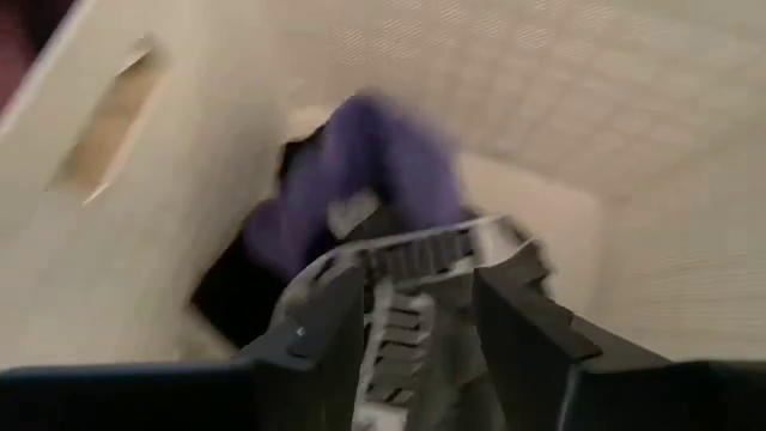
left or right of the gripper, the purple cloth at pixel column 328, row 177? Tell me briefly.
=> Left!
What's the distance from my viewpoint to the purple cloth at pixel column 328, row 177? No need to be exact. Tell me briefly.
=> 239mm, roughly.
